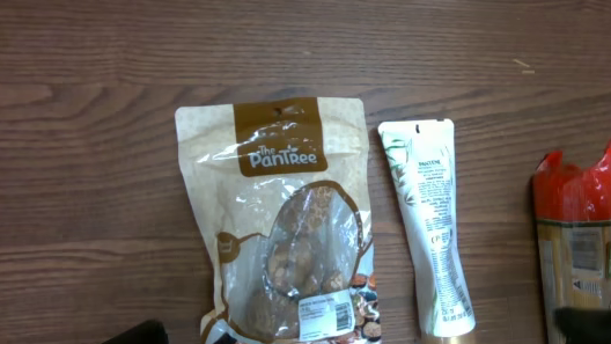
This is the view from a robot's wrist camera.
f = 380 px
Input: In the real world, how wide is the printed white label near (326, 310)?
Output: approximately 4.5cm
Input: what is distance of the package near (272, 155) to the camera
Output: approximately 29.6cm
Input: Estimate, in the real 3D scene, the distance from the printed white label near (326, 310) to the package near (272, 155).
Output: approximately 13.5cm
